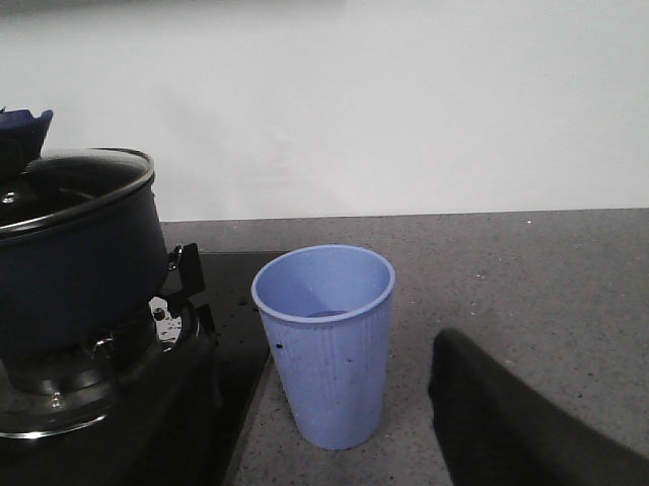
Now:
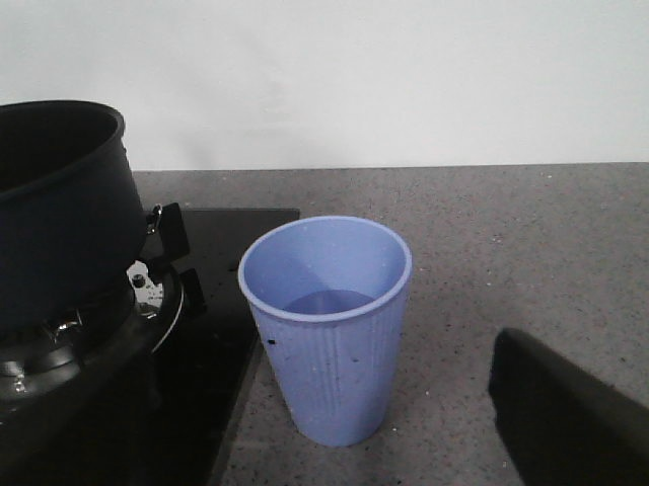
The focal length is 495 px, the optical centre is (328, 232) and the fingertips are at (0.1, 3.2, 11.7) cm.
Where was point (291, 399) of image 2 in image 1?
[296, 402]
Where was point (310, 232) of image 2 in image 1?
[312, 258]
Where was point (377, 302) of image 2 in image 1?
[366, 307]
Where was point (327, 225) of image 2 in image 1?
[325, 252]
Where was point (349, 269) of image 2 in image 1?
[345, 290]
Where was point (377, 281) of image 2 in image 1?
[368, 297]
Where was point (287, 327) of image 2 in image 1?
[292, 330]
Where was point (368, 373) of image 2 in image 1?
[361, 373]
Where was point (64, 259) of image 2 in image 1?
[105, 283]
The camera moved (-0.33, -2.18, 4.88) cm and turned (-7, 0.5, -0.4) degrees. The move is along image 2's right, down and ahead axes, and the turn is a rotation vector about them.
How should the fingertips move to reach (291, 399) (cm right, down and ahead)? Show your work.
Same point in image 1: (296, 402)
Lens distortion: small
With the camera's turn undone = (296, 402) rotated by (7, -0.5, 0.4) degrees = (292, 337)
Parallax in y = 337 - 399 = -62 px
Pixels from centre = 337 - 232 = 105 px
Depth = (focal length * move down - pixels from centre * move ahead) / parallax = (495 * (-2.18) - 105 * 4.88) / (-62) = (-1079.1 - 512.4) / (-62) = -1591.5 / (-62) = 25.7 cm
Right of the camera = (x - centre x) * depth / focal length = (291 - 328) * 25.7 / 495 = -1.9 cm
Down from the camera = (y - centre y) * depth / focal length = (399 - 232) * 25.7 / 495 = 8.7 cm
Offset = (right, down, depth) - fingertips = (-1.9, 8.7, 25.7) - (0.1, 3.2, 11.7) = (-2.0, 5.5, 14.0) cm
Between the fingers? no
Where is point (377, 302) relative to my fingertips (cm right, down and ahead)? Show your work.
Same point in image 1: (366, 307)
Lens distortion: small
With the camera's turn undone = (366, 307) rotated by (7, -0.5, 0.4) degrees = (361, 246)
Parallax in y = 246 - 302 = -56 px
Pixels from centre = 246 - 232 = 14 px
Depth = (focal length * move down - pixels from centre * move ahead) / parallax = (495 * (-2.18) - 14 * 4.88) / (-56) = (-1079.1 - 68.32) / (-56) = -1147.42 / (-56) = 20.5 cm
Right of the camera = (x - centre x) * depth / focal length = (377 - 328) * 20.5 / 495 = 2.0 cm
Down from the camera = (y - centre y) * depth / focal length = (302 - 232) * 20.5 / 495 = 2.9 cm
Offset = (right, down, depth) - fingertips = (2.0, 2.9, 20.5) - (0.1, 3.2, 11.7) = (1.9, -0.3, 8.8) cm
Between the fingers? no
